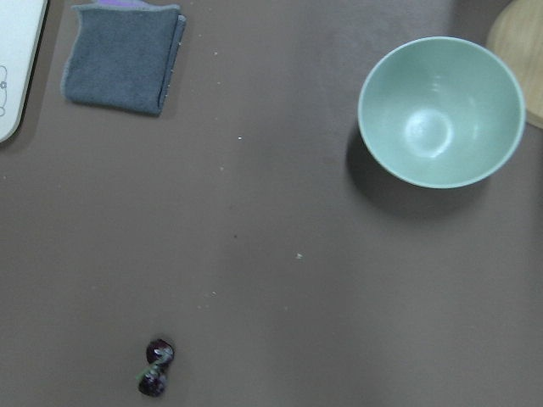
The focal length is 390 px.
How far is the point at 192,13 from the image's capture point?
44.4 centimetres

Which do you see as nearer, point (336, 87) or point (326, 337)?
point (326, 337)

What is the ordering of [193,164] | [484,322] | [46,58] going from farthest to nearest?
[46,58] > [193,164] > [484,322]

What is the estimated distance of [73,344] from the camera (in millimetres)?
417

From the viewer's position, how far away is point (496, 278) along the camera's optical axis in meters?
0.358

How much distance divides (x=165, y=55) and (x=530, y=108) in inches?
14.57

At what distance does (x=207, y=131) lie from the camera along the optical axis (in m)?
0.422

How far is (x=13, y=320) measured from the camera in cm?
43.2

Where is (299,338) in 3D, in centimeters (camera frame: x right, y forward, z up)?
(2.6, 37.9, -13.2)

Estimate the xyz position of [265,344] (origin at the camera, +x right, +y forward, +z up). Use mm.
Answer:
(-7, 384, -140)

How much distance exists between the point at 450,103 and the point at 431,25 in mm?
88

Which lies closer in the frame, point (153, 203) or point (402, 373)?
point (402, 373)

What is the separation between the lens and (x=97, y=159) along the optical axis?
1.443 feet

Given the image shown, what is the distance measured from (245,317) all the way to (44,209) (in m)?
0.260

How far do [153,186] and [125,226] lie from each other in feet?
0.175

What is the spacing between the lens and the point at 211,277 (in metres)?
0.402

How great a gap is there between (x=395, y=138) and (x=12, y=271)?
439mm

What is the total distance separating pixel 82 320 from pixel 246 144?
25.7 centimetres

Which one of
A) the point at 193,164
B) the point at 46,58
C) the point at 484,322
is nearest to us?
the point at 484,322

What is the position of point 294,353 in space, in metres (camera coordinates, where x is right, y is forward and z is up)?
(0.021, 0.379, -0.146)

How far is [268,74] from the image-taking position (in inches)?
16.50

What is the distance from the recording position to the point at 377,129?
1.194 ft
